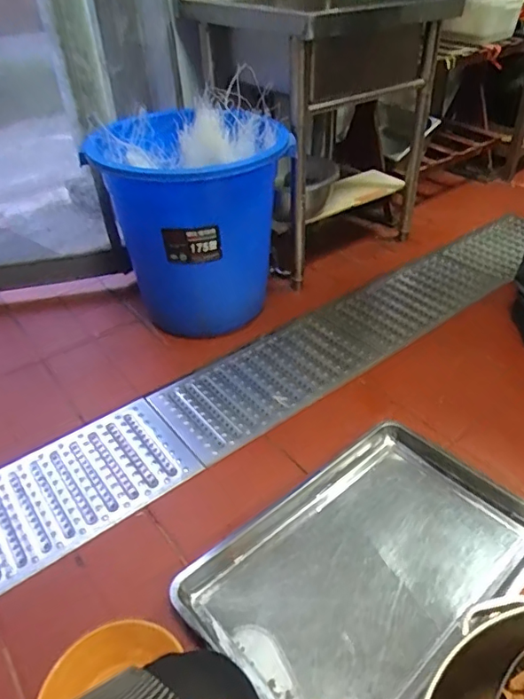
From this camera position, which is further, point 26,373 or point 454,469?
point 26,373

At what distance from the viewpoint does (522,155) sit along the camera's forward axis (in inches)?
85.90

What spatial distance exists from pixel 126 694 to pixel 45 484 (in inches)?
29.34

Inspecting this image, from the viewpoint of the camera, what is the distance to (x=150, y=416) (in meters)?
1.233

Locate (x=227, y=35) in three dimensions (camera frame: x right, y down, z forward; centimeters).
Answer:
(-10.1, -91.3, 149.1)

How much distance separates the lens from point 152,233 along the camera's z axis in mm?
1304

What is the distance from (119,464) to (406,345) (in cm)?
78.6

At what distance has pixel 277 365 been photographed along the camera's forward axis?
1354 millimetres

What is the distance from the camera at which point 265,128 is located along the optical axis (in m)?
1.205

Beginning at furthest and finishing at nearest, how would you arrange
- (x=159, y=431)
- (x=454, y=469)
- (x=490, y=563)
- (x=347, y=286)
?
(x=347, y=286) → (x=159, y=431) → (x=454, y=469) → (x=490, y=563)

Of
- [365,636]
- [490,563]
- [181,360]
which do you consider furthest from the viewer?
[181,360]

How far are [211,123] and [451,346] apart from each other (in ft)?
2.707

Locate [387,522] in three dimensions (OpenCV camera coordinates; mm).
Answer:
(233, 320, 977)

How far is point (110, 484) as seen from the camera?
109.0 cm

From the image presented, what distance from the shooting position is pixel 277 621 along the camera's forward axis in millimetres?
853

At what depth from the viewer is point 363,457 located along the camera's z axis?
3.553 ft

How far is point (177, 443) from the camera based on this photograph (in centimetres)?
117.3

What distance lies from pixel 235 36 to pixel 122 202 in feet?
2.005

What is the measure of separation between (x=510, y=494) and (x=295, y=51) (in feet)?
3.626

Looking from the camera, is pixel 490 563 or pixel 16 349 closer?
pixel 490 563

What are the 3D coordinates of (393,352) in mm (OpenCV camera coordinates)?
(349, 8, 1383)

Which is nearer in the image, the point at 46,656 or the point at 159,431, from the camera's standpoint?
the point at 46,656

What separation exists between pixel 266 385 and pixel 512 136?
1.683m
